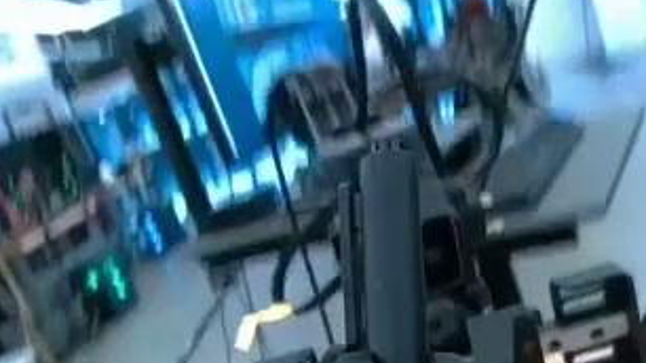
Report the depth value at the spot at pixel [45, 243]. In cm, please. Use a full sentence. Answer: The spot at pixel [45, 243] is at a depth of 446 cm.
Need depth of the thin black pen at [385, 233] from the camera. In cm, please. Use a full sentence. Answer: In this image, the depth of the thin black pen at [385, 233] is roughly 10 cm.
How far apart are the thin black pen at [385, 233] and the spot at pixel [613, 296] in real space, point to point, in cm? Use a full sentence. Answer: From the thin black pen at [385, 233] to the spot at pixel [613, 296] it is 23 cm.
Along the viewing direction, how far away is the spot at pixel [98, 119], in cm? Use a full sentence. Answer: Relative to the camera, the spot at pixel [98, 119] sits at a depth of 509 cm.
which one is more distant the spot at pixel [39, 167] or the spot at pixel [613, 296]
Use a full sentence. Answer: Measured from the camera, the farther of the spot at pixel [39, 167] and the spot at pixel [613, 296] is the spot at pixel [39, 167].
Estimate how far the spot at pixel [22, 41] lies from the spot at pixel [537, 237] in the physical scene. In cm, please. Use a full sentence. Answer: Measured point to point, the spot at pixel [537, 237] and the spot at pixel [22, 41] are 472 cm apart.
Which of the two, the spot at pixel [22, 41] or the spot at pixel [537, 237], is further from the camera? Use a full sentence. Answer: From the camera's viewpoint, the farther of the spot at pixel [22, 41] and the spot at pixel [537, 237] is the spot at pixel [22, 41].
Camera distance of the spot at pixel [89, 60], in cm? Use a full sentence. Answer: The camera is separated from the spot at pixel [89, 60] by 504 cm.
